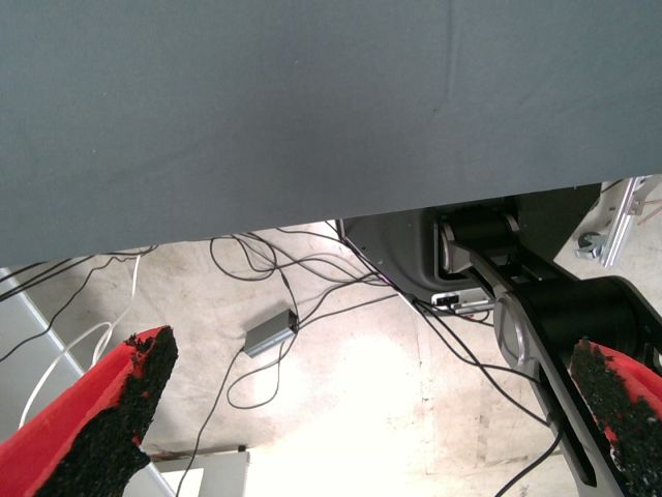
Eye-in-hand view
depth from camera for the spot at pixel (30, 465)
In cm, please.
5.9 cm
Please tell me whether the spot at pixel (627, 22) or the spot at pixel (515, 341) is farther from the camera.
The spot at pixel (515, 341)
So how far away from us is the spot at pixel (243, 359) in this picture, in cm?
172.7 cm
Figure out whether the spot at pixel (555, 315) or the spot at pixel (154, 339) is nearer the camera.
The spot at pixel (154, 339)
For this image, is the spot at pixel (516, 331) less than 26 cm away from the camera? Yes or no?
No
